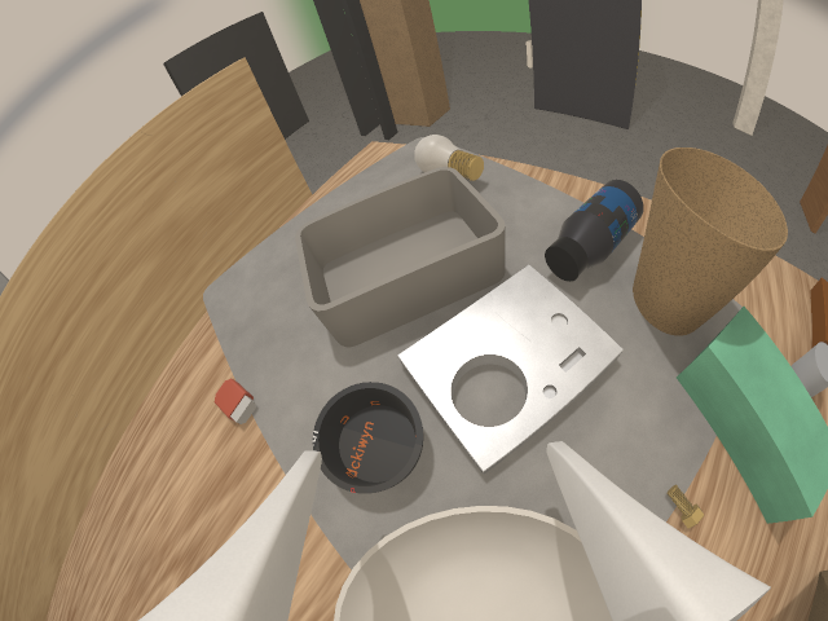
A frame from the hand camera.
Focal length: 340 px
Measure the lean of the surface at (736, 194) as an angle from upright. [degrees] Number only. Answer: 5
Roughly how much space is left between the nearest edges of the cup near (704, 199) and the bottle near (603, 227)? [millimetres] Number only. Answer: 20
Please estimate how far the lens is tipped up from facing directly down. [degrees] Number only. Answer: 36
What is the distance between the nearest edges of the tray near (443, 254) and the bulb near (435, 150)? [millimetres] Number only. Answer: 30
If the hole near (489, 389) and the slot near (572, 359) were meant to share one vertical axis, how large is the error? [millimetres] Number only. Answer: 55
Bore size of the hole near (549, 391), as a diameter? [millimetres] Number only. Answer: 8
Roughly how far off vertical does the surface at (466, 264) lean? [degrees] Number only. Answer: 0
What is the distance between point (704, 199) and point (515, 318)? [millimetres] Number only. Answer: 168
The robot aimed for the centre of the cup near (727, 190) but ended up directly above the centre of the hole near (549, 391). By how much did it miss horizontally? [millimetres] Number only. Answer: 132
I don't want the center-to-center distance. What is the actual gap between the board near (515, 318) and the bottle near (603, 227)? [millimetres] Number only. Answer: 12
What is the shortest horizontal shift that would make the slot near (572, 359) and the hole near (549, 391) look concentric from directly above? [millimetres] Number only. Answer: 26
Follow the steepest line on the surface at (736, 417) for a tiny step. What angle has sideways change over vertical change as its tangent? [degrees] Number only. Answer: 0
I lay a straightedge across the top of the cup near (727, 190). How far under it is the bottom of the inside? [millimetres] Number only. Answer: 99
